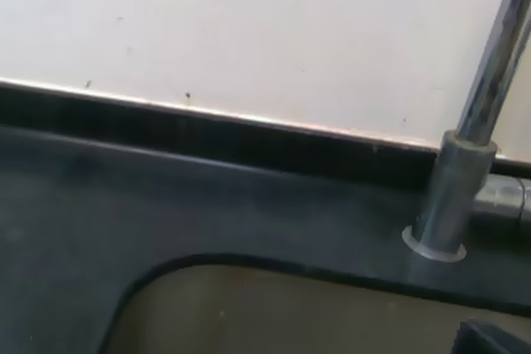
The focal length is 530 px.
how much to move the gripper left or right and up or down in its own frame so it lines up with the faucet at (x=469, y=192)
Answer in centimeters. You'd move 19.1 cm to the right and 12.8 cm down.
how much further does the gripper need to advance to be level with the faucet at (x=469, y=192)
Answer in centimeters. Something like 25.5 cm.
